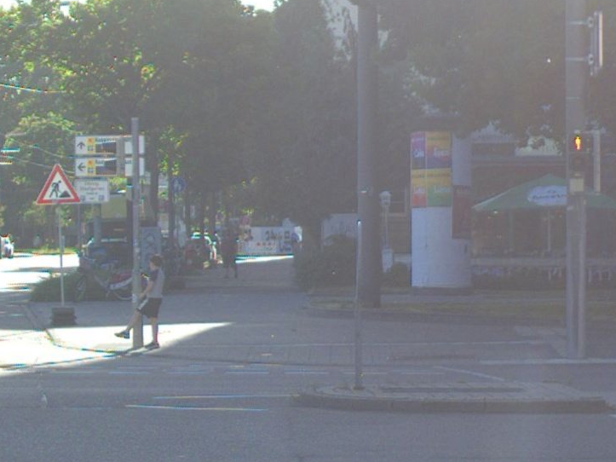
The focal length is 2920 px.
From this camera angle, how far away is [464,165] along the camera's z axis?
66.3m

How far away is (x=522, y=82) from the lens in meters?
45.6

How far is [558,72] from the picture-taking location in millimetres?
45584

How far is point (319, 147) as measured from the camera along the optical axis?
239ft

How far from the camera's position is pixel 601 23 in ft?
133

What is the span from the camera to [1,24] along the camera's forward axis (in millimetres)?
79145
